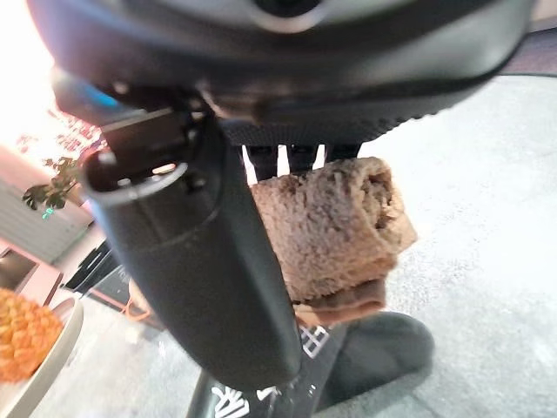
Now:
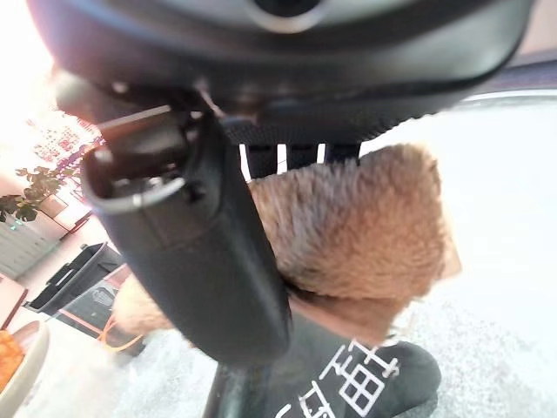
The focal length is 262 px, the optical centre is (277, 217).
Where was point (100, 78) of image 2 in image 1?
on the gripper
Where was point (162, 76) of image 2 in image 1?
on the gripper
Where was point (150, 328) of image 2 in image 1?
hidden
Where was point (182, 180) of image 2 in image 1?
moved
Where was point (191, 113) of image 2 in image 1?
on the gripper
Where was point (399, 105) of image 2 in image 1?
on the gripper
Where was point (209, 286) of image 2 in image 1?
on the gripper
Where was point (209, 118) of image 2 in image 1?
on the gripper
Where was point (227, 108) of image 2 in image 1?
on the gripper
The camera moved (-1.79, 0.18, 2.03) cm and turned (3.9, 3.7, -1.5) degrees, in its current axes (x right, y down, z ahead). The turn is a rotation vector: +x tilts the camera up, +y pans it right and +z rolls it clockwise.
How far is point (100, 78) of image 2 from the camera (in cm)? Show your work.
Same point in image 1: it moves with the camera, so can't triangulate
Depth ≈ 4.7 cm
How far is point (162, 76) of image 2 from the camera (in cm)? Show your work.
Same point in image 1: it moves with the camera, so can't triangulate
Depth ≈ 4.8 cm
